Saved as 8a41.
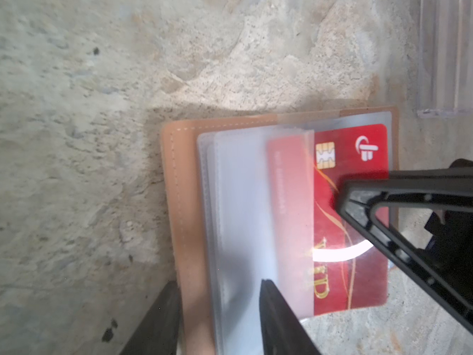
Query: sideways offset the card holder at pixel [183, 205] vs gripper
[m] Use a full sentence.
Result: The left/right gap between the gripper fingers and the card holder at pixel [183, 205] measures 0.014 m left.
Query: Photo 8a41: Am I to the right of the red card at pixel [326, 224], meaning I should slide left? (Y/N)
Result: N.
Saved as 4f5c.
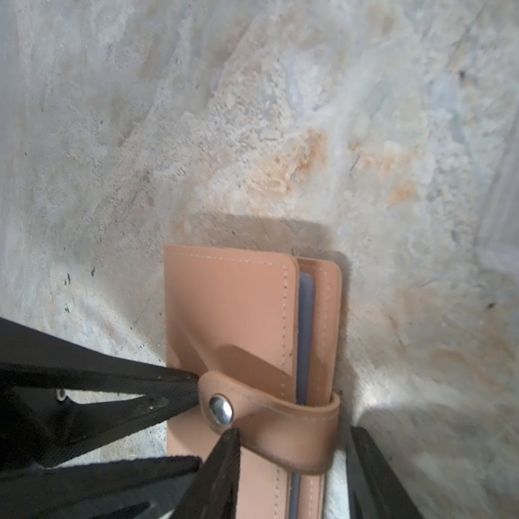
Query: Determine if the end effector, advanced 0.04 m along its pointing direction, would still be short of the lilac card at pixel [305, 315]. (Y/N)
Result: N.
